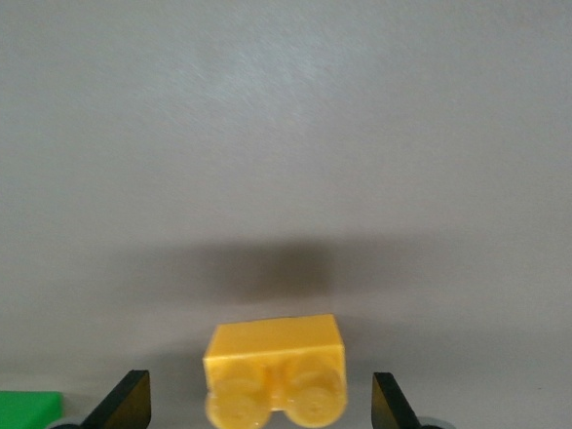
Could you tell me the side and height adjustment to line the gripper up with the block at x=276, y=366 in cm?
Approximately 0.6 centimeters right and 0.5 centimeters up.
